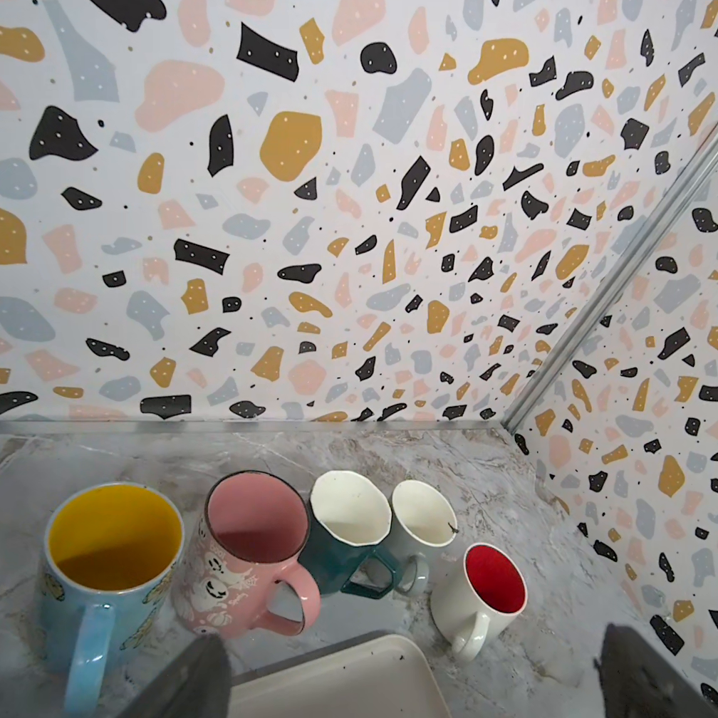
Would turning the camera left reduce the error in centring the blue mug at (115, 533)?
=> yes
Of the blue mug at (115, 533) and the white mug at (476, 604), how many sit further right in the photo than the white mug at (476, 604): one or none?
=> none
